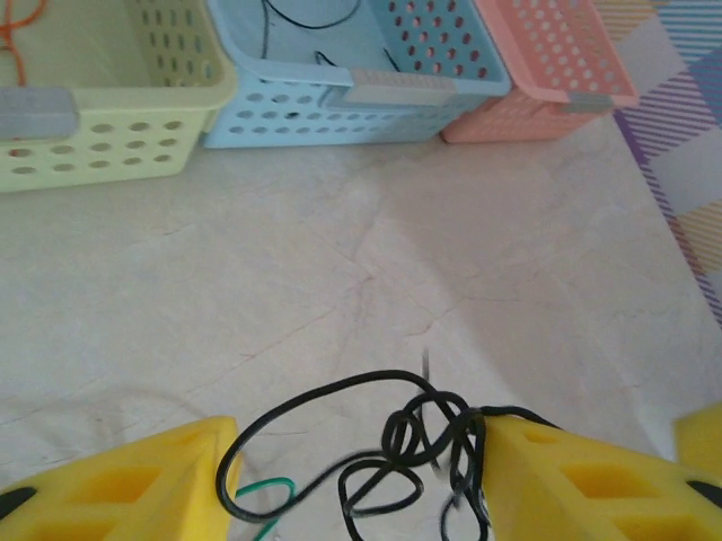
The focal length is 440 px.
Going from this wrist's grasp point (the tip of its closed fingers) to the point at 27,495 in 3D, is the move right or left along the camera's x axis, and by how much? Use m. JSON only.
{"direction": "left", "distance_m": 0.047}

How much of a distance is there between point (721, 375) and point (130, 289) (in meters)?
0.606

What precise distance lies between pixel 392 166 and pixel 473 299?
119 mm

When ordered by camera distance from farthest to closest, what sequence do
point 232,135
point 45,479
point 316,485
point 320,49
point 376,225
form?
point 320,49, point 376,225, point 232,135, point 316,485, point 45,479

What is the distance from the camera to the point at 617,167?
54.3cm

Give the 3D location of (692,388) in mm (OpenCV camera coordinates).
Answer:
(352, 121, 457)

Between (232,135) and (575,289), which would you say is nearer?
(232,135)

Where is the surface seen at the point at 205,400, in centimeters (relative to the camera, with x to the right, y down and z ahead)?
(-7.4, 6.4, 21.9)

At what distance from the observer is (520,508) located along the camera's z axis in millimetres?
71

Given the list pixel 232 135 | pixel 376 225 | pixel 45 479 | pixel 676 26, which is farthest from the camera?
pixel 676 26

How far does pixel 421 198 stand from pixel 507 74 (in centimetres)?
10.5

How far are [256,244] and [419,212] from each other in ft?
0.442

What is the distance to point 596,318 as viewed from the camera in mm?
411

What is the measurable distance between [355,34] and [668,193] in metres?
0.516

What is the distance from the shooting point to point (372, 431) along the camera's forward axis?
25.8 centimetres

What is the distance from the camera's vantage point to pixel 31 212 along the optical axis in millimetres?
207

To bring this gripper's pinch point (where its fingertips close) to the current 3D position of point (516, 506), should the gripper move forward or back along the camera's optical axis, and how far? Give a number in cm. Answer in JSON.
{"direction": "back", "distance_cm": 1.9}

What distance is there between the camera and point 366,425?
25.7 centimetres

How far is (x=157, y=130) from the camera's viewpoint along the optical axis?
0.197 metres

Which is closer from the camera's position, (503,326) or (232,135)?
(232,135)

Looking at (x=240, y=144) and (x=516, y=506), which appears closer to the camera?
(x=516, y=506)

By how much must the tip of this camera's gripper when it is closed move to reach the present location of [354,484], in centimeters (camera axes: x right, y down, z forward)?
(-0.1, 8.1, 14.9)

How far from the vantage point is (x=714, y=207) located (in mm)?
581

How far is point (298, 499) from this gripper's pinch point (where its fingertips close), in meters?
0.152

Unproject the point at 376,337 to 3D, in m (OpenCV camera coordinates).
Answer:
(0.014, 0.042, 0.281)

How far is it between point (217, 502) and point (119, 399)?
0.483ft

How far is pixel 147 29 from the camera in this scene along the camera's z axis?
0.247 metres
